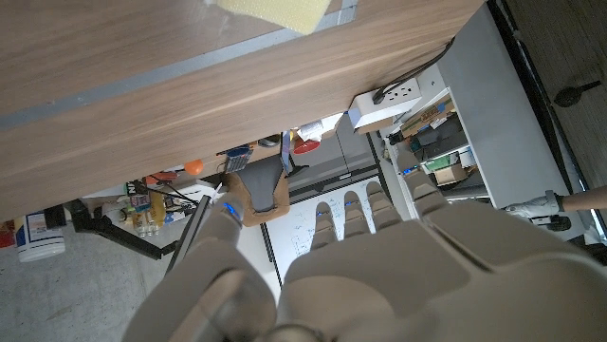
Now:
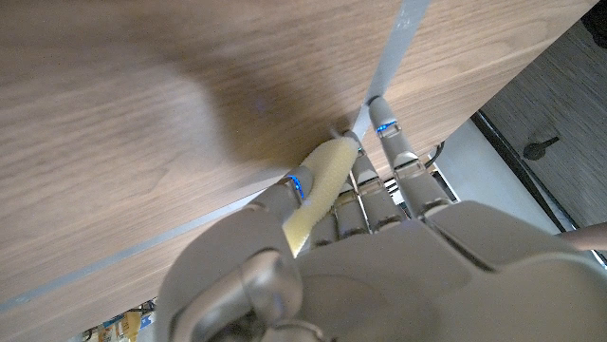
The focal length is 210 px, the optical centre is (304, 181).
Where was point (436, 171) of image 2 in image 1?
[454, 111]
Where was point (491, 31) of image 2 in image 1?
out of view
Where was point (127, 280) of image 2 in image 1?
[155, 122]
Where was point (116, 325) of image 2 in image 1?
[145, 212]
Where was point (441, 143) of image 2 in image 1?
[451, 40]
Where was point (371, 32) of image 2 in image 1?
out of view
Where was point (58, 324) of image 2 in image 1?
[105, 157]
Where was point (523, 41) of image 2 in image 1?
out of view
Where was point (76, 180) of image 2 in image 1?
out of view
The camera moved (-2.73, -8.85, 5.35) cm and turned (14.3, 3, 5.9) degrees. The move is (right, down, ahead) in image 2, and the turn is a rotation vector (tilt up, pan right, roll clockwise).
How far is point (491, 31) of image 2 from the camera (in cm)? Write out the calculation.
In image 1: out of view, so can't triangulate
Depth ≈ 14.6 cm
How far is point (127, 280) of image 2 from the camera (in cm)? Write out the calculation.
In image 1: (155, 122)
Lens distortion: small, but non-square pixels can throw off triangulation
Depth ≈ 25.3 cm
